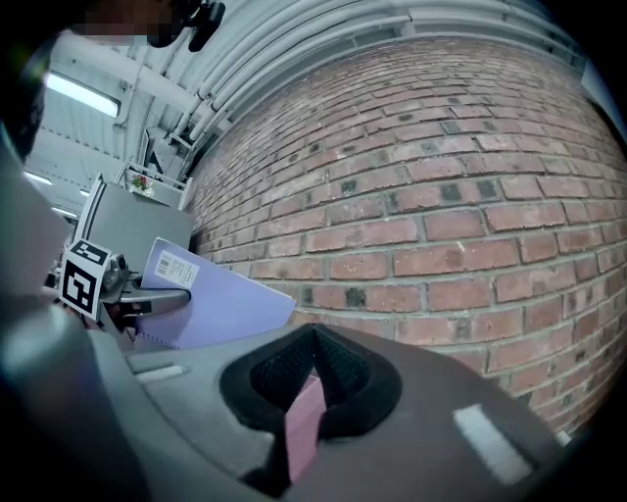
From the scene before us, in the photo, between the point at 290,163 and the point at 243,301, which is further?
the point at 290,163

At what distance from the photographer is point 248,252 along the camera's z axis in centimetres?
45.0

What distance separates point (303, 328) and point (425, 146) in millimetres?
402

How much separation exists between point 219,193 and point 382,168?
80.0cm

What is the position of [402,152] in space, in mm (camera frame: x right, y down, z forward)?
(196, -216, 263)

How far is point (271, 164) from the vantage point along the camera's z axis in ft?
1.621

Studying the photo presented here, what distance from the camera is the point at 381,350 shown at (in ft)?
0.209

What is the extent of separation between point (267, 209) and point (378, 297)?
0.388 m

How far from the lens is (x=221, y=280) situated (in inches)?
8.28

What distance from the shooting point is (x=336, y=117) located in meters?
0.384

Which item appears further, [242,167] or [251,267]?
[242,167]

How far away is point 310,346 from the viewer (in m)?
0.094

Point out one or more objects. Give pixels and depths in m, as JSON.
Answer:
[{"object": "notebook", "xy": [212, 300], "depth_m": 0.206}]

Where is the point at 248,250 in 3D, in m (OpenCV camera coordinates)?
(-0.209, 0.000, 0.452)

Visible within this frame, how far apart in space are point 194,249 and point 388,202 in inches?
39.78

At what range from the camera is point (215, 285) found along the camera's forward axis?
206 mm

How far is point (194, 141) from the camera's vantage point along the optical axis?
1.079 meters

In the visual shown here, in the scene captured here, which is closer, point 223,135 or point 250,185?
point 250,185
